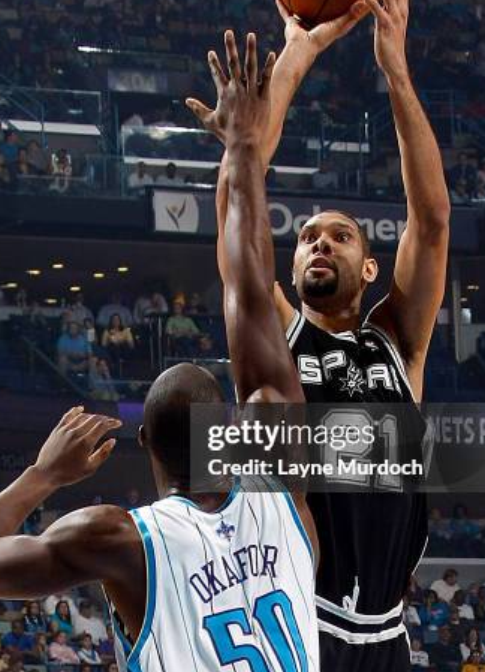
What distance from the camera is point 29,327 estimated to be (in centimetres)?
1935

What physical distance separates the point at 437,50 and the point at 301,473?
70.4 ft

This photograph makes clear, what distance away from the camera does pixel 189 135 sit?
2052 cm

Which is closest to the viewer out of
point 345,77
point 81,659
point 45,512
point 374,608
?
point 374,608

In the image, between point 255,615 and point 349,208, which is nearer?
point 255,615

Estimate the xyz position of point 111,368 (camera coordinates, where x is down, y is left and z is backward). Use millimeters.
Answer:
(393, 1563, -19290)

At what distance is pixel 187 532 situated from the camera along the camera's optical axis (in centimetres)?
331

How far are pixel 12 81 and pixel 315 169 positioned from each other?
4260mm

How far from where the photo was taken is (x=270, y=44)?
24.4 metres

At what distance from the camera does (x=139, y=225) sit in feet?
67.7

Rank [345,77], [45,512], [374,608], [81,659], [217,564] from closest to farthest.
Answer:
[217,564]
[374,608]
[81,659]
[45,512]
[345,77]

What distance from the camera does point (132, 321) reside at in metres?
20.4

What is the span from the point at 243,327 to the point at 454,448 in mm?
16991

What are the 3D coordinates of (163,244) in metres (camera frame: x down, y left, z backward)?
(-1.25, 1.08, -22.13)

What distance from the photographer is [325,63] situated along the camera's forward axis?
24.6 metres

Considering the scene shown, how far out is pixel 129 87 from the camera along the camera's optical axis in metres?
22.6

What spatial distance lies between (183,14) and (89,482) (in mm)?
7680

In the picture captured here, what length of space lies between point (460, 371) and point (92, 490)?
17.4 ft

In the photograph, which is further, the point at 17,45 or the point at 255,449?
the point at 17,45

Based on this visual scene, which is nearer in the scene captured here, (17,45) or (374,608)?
(374,608)

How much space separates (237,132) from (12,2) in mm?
21024

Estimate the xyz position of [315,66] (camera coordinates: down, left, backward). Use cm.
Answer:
(-409, -110, -2444)

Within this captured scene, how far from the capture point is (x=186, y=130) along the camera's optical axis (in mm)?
20500
